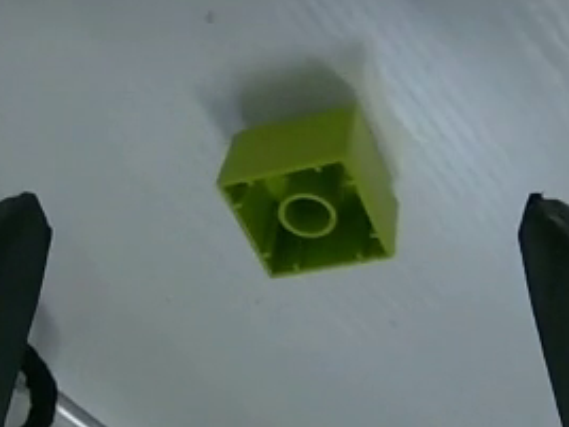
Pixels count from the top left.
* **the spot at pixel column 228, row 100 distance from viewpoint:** 19cm
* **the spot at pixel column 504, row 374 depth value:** 24cm
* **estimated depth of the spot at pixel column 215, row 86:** 19cm
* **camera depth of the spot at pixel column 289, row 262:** 20cm
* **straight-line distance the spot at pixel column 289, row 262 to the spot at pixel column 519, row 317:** 7cm
